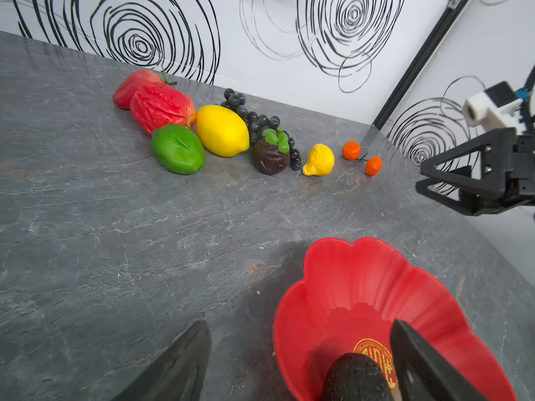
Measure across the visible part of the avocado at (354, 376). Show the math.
Actual size ≈ 4.5 cm
Edges: (326, 376), (384, 376)
Size in the image = 384 - 326 = 58 px
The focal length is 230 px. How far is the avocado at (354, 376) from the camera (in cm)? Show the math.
Depth = focal length * actual size / size in the image = 230 * 4.5 / 58 = 17.8 cm
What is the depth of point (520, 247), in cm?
58.7
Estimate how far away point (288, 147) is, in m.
0.358
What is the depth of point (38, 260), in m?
0.183
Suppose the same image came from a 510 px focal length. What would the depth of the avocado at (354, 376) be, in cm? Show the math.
Depth = focal length * actual size / size in the image = 510 * 4.5 / 58 = 39.6 cm
